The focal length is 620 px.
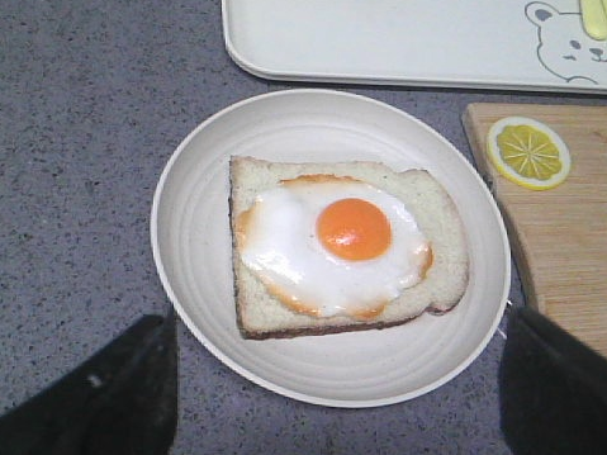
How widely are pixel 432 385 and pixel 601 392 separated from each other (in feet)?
0.747

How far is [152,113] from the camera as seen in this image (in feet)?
1.281

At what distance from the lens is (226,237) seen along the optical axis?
0.350 metres

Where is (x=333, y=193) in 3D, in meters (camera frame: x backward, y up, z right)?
(-0.350, 0.019, 0.017)

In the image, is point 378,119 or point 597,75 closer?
point 378,119

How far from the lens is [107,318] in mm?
317

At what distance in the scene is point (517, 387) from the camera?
0.102 metres

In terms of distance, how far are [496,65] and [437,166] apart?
0.138 m

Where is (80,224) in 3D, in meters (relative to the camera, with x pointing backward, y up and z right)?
(-0.342, 0.002, -0.119)

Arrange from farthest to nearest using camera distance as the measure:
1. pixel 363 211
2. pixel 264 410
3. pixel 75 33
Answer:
pixel 75 33 → pixel 363 211 → pixel 264 410

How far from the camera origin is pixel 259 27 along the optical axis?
1.464ft

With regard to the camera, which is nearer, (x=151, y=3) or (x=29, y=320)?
(x=29, y=320)

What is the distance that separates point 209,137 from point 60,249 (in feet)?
0.328

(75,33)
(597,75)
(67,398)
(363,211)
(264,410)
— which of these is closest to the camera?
(67,398)

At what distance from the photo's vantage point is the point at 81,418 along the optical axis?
0.078 metres

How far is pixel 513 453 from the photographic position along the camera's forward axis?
104mm

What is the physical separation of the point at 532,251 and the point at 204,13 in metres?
0.278

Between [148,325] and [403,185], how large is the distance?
28.4 centimetres

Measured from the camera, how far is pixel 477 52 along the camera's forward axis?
1.553ft

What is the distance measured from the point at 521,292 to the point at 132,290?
221 millimetres

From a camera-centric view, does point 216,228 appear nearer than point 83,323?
No

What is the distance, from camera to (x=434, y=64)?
1.499 ft

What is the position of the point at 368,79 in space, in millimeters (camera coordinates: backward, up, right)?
(-427, 103, 45)
